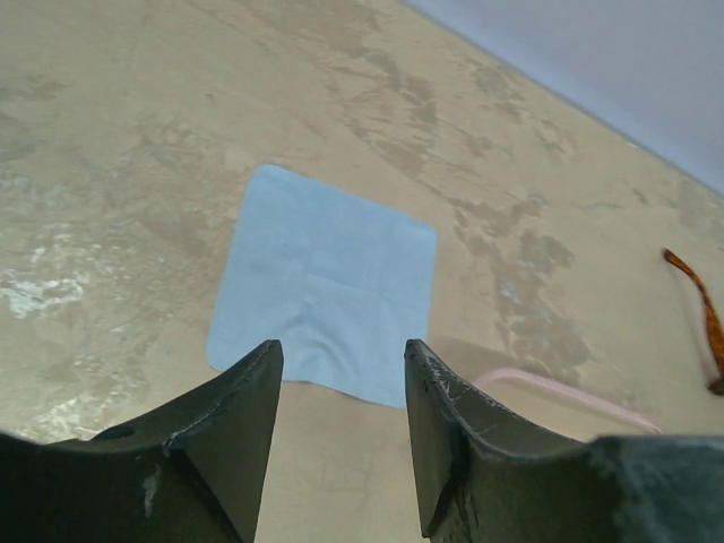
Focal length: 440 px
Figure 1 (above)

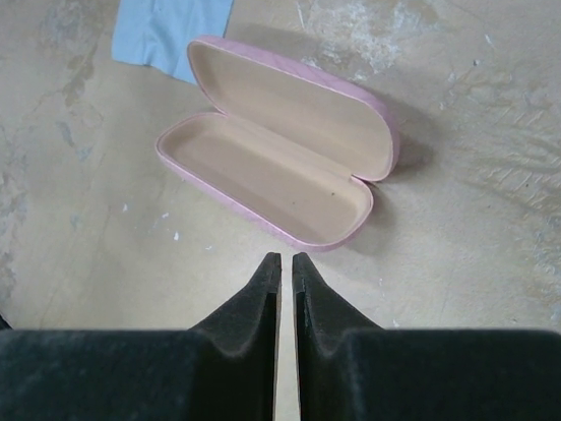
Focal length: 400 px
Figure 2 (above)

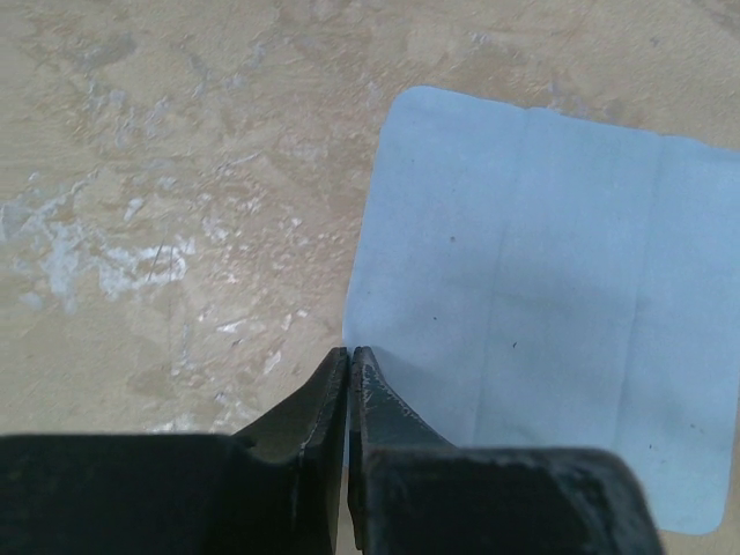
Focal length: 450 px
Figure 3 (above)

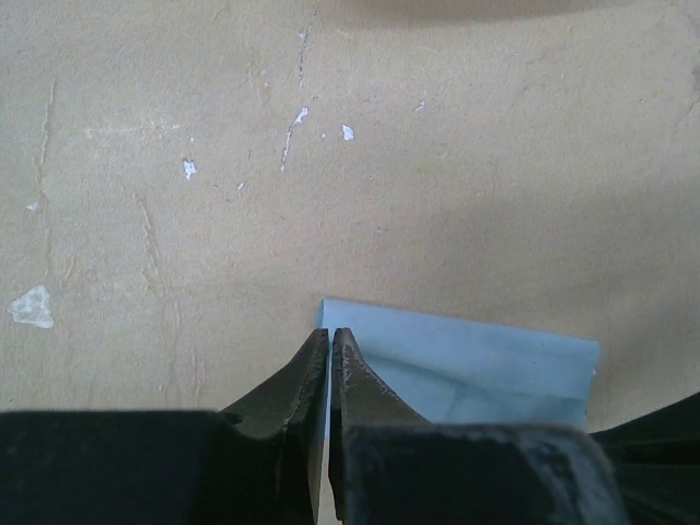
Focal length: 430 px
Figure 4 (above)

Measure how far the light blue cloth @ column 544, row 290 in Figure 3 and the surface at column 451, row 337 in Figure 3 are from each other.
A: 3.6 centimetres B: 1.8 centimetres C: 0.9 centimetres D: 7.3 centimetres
A
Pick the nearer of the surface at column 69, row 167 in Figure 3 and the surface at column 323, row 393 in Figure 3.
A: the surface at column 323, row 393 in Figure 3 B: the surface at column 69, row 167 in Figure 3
A
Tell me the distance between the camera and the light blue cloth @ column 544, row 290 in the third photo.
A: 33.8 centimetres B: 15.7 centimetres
B
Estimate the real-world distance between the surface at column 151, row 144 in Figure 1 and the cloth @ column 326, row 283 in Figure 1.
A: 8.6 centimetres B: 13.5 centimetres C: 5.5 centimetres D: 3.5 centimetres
B
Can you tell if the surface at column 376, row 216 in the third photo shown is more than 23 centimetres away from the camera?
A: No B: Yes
A
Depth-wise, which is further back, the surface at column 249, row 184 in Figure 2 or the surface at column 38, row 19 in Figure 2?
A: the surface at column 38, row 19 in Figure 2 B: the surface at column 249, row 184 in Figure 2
A
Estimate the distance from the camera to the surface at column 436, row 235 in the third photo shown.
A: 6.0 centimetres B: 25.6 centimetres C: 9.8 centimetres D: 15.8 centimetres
D
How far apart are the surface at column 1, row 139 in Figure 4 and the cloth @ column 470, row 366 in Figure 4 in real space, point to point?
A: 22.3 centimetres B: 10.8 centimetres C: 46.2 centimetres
A
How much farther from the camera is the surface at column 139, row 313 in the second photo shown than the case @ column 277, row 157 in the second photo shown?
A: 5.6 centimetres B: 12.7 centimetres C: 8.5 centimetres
C
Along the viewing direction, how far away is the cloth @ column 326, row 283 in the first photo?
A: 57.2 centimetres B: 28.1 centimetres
B
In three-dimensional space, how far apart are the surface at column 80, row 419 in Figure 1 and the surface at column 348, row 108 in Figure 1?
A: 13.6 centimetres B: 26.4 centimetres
B
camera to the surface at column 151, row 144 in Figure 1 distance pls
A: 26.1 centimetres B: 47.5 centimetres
A
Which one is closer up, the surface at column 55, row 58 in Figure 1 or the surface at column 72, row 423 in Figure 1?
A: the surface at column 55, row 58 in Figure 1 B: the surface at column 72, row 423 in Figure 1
B
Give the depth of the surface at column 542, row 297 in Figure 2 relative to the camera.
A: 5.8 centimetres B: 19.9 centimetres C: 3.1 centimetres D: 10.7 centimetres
B
